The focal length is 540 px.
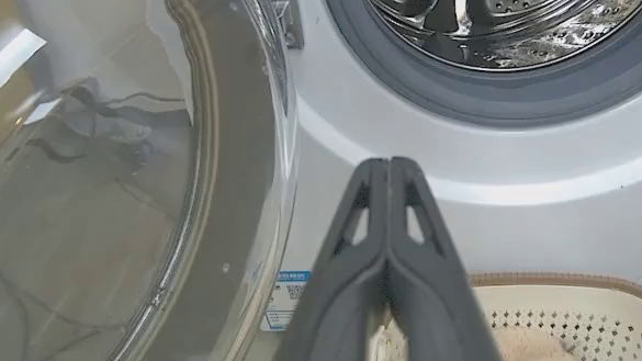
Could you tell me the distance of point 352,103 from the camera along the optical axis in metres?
0.484

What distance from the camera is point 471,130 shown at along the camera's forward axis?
0.484 m

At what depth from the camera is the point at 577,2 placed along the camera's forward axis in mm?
661

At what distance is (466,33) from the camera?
78.9 cm

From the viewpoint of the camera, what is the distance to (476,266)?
566 mm

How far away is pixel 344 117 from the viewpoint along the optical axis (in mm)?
494

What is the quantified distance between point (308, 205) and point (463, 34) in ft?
1.387

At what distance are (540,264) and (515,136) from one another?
161 millimetres

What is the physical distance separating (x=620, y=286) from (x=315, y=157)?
0.332 m

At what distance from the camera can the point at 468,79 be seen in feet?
1.561

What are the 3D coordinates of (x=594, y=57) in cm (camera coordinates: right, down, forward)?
(24.4, -11.0, 44.8)

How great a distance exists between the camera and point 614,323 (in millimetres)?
534

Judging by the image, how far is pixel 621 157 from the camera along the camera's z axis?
0.474 meters

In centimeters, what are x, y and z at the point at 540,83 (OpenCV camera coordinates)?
(20.0, -8.8, 46.7)

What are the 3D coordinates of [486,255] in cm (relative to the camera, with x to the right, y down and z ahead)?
(17.4, 8.0, 55.7)

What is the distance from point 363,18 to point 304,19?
4.9 cm
